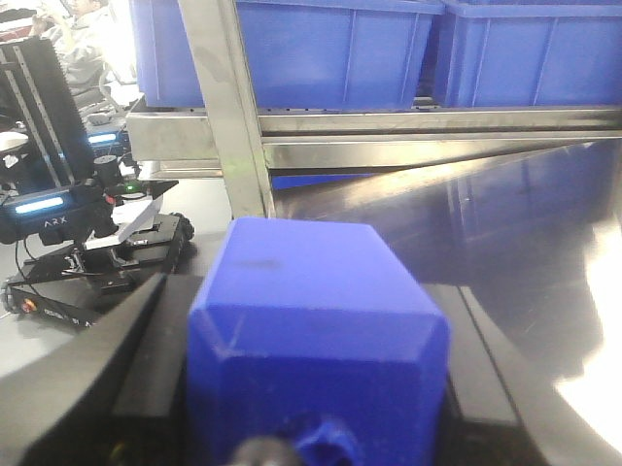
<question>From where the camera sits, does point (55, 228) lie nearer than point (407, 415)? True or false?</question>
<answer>false</answer>
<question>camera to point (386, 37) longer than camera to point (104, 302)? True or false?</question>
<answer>false</answer>
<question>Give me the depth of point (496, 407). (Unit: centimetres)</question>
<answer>7.2 centimeters</answer>
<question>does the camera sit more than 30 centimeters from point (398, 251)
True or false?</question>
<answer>true</answer>
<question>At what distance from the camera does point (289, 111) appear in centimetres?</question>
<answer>72.7 centimeters</answer>
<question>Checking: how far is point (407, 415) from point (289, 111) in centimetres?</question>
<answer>68.1 centimeters</answer>
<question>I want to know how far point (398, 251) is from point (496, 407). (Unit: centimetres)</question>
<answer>46.6 centimeters</answer>
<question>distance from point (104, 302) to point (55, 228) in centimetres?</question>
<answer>32.7 centimeters</answer>
